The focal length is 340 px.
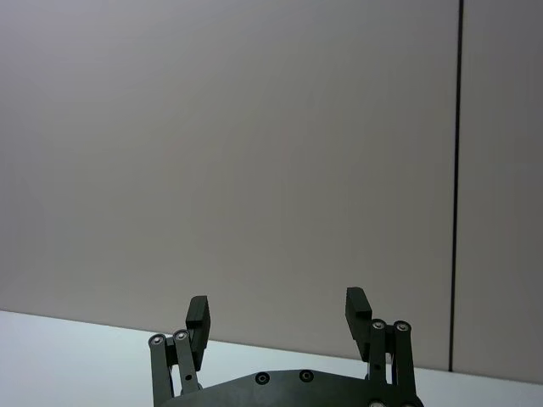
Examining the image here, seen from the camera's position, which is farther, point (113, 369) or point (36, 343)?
point (36, 343)

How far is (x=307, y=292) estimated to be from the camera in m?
0.472

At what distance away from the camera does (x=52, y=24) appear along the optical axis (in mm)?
477

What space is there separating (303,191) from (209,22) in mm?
243

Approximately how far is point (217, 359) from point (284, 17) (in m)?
0.477

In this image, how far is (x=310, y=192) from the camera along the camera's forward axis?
1.423ft

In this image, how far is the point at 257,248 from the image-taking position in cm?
48.0

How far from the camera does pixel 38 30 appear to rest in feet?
1.598

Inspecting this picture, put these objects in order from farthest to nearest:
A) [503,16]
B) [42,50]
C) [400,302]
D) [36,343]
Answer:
[36,343] → [42,50] → [400,302] → [503,16]

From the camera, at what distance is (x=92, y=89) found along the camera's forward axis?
49.1 cm

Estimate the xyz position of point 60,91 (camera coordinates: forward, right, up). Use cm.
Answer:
(50.8, -32.0, 17.2)

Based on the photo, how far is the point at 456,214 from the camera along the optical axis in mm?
384

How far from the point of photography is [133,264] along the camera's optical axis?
56.2 centimetres

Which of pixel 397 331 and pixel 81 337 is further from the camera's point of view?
pixel 81 337

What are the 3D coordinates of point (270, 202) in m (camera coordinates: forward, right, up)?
(0.455, 0.002, 0.002)

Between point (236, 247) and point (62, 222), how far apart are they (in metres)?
0.332

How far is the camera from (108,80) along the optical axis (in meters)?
0.480

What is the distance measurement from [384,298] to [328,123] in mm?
238

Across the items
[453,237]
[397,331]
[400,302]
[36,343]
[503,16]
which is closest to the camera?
[397,331]

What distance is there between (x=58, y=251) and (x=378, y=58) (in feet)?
2.015

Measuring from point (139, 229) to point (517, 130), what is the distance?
0.519 metres

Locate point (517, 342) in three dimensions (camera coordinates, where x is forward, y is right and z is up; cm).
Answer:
(39.8, 29.8, -16.7)
